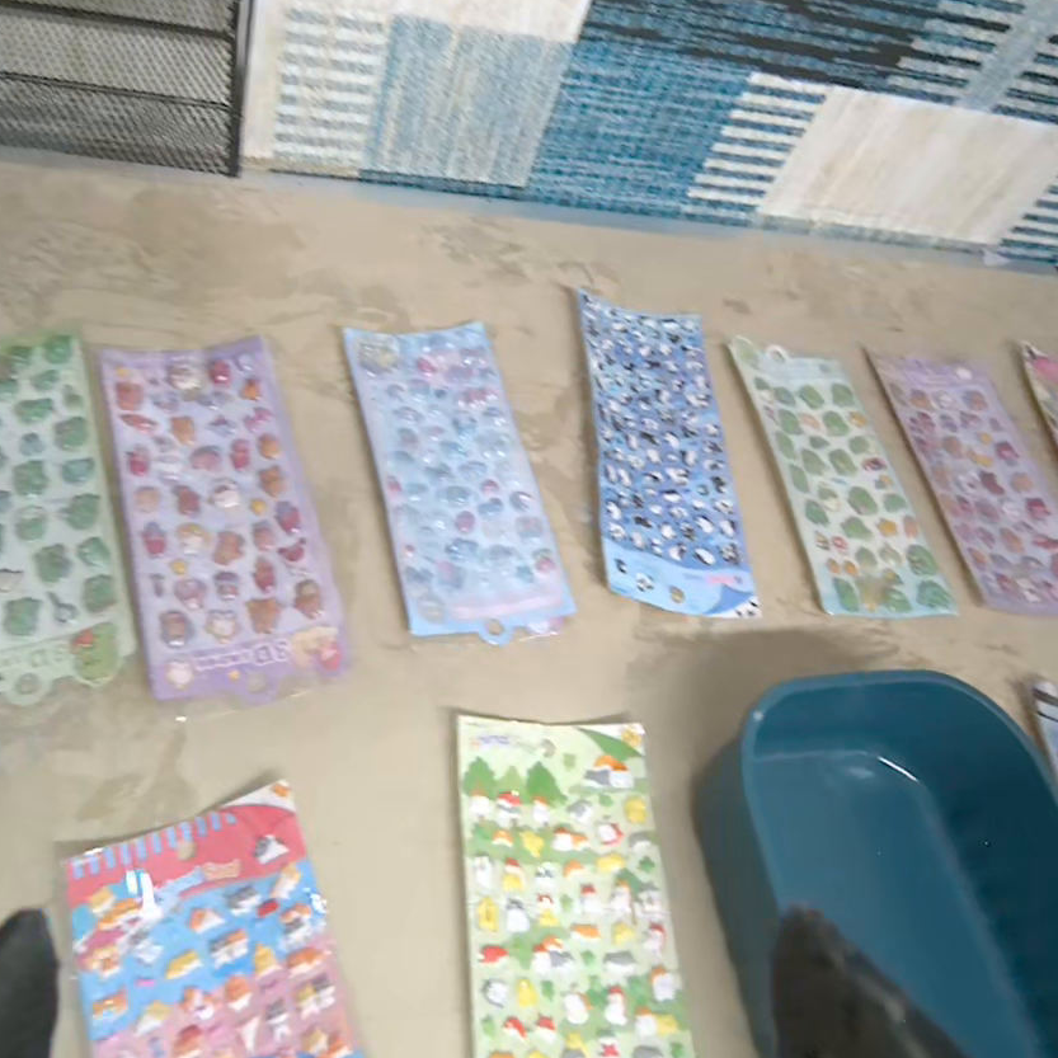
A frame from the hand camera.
**How long is the pink fruit sheet at pixel (243, 621) in reality?
A) 7.7 in
B) 3.0 in
C) 4.8 in**
A)

**Could a parallel gripper set to 2 in close around the pink fruit sheet at pixel (243, 621)?
A) Yes
B) No**
B)

**So how far away from us is the pink fruit sheet at pixel (243, 621) in this picture?
A) 46.7 in
B) 32.9 in
C) 23.2 in
D) 16.4 in**
D)

